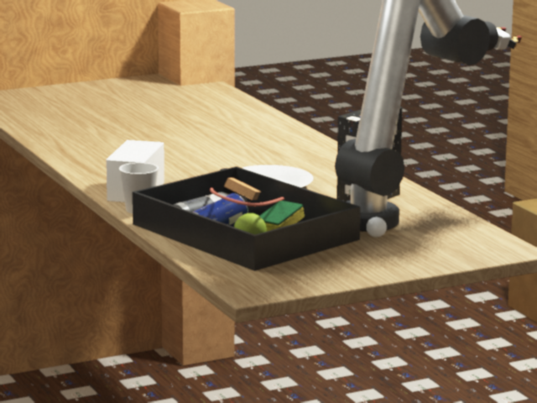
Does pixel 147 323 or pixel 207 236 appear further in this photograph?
pixel 147 323

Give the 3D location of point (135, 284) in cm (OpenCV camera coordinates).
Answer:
(-39.4, 24.5, 559.7)

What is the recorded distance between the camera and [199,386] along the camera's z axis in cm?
541.9

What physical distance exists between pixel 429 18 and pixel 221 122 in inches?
39.02

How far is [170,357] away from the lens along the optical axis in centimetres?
562.8

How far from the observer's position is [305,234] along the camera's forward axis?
154.00 inches

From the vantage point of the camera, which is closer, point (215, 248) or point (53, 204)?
point (215, 248)

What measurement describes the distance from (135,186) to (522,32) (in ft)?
10.266

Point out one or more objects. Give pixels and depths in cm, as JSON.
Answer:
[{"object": "box", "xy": [242, 189], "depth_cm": 413.0}, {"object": "sponge", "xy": [282, 215], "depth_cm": 401.4}]

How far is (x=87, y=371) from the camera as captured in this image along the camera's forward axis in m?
5.521

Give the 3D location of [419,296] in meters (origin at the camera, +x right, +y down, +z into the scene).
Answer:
(0.491, 0.309, 6.131)

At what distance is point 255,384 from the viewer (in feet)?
17.842

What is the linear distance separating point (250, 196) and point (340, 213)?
251 millimetres

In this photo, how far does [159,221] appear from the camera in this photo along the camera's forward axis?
4.042 meters

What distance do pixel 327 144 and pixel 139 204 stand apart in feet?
2.597

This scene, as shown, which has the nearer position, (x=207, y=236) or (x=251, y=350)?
(x=207, y=236)

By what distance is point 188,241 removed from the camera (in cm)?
398.1

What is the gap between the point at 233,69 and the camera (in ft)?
17.589
